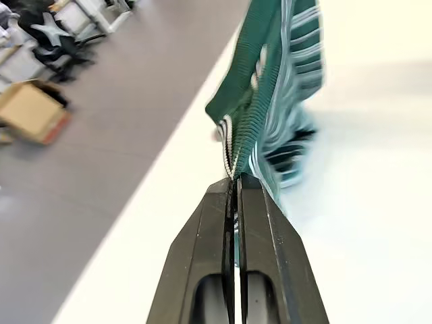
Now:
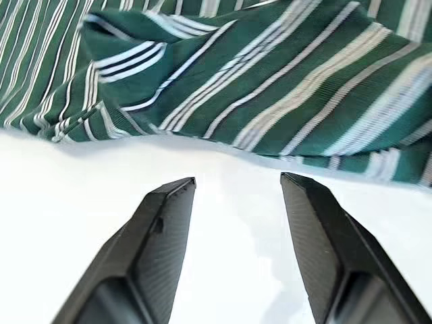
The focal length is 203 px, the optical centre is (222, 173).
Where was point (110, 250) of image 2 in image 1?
on the gripper
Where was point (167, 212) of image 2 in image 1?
on the gripper
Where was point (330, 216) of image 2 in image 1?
on the gripper
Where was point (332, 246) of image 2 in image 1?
on the gripper
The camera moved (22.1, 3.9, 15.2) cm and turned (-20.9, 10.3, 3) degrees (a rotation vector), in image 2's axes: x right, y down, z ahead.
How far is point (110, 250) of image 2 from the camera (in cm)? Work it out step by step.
Match in image 1: it moves with the camera, so can't triangulate
Estimated depth ≈ 5.6 cm
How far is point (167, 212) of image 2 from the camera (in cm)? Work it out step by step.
Match in image 1: it moves with the camera, so can't triangulate
Estimated depth ≈ 6.7 cm
